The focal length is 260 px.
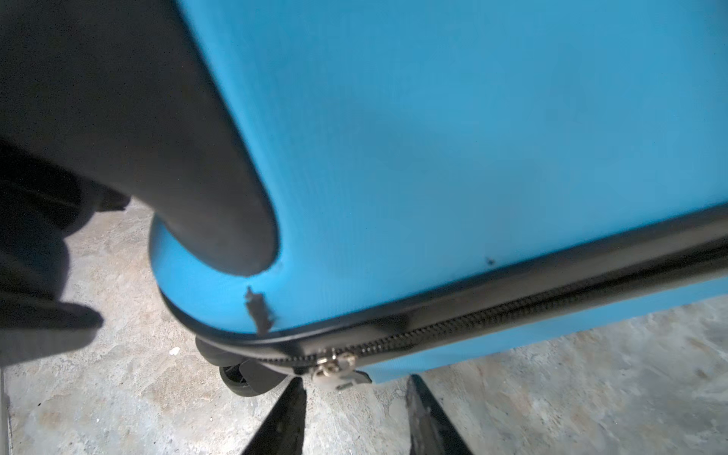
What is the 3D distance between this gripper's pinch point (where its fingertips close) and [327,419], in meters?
0.097

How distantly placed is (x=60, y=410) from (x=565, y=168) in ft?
1.179

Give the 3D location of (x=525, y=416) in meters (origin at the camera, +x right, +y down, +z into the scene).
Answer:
(0.104, 0.095, 0.151)

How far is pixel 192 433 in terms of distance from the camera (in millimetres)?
182

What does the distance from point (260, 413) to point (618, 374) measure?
230 mm

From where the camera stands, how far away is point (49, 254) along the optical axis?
0.074 metres

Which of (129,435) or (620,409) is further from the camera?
(129,435)

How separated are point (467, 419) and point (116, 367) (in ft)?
0.939

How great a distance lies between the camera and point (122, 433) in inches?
7.59

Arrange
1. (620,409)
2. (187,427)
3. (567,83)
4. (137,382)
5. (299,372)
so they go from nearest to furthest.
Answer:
(567,83)
(299,372)
(620,409)
(187,427)
(137,382)

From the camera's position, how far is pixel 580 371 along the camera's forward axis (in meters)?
0.157

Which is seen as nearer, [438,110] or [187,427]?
[438,110]

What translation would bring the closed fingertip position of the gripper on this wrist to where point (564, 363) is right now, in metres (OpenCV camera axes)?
(0.136, 0.020, 0.066)

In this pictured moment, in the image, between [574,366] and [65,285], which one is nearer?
[65,285]

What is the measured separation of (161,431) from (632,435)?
30.0 cm

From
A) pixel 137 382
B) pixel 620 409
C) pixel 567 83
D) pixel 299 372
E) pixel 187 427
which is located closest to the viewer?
pixel 567 83

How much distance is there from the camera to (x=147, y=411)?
0.649ft

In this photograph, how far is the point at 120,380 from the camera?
21.7 centimetres

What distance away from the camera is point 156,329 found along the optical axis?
0.777ft

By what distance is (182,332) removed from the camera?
229 millimetres

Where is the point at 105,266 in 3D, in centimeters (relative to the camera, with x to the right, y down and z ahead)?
(-28.7, 2.3, 29.8)

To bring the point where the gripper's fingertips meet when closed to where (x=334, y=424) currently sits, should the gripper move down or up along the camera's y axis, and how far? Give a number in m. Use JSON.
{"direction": "down", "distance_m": 0.060}

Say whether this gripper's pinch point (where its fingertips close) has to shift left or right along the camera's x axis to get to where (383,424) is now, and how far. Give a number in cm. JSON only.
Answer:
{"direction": "right", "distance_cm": 2.2}

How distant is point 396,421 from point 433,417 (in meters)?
0.109

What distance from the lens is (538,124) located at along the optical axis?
0.042 metres

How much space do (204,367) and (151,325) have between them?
0.079 m

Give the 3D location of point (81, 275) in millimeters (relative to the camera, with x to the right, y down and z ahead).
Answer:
(-316, 32, 299)
